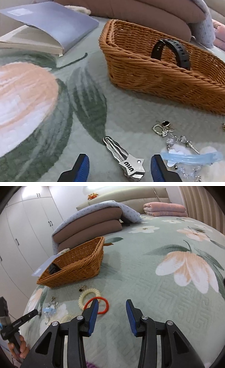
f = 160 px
Operator: The wicker basket at [175, 85] is less than 9.7 centimeters from camera, true? True or false?
Robot: False.
Operator: how far between the spot at [103, 25] and the open book at [48, 29]
A rough figure will do.
Robot: That's roughly 27 centimeters.
Operator: Identify the one closer to the camera: the blue clip at [193, 158] or the open book at [48, 29].
Robot: The blue clip is in front.
